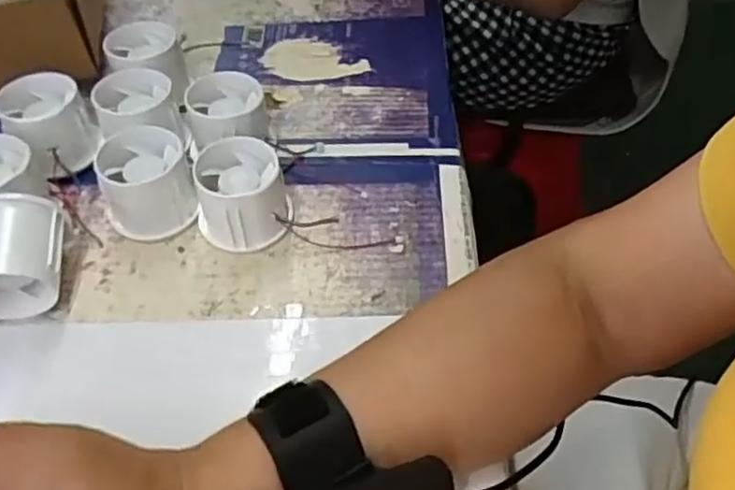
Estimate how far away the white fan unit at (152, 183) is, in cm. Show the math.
Edge pixels: (131, 126), (162, 240)
True span: about 7.4 cm
Span in pixels = sqrt((162 - 131)^2 + (240 - 126)^2) = 118 px
Focal length: about 670 px
Distance = focal length * true span / span in pixels = 670 * 7.4 / 118 = 42.0 cm
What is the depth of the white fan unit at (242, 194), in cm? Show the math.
Edge pixels: (242, 136), (242, 252)
True span: about 7.3 cm
Span in pixels = 252 - 136 = 116 px
Distance = focal length * true span / span in pixels = 670 * 7.3 / 116 = 42.2 cm
